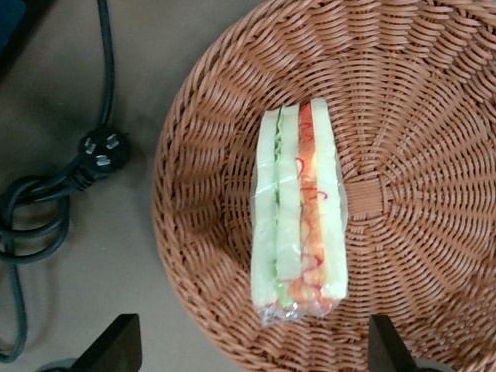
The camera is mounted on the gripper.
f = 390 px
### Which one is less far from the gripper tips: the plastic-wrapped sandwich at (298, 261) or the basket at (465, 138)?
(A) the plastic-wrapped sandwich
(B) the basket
(A)

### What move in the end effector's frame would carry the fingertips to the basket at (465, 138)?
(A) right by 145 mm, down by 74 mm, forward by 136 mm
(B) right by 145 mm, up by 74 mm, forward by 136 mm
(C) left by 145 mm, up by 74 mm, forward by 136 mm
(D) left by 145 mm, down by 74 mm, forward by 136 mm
(B)

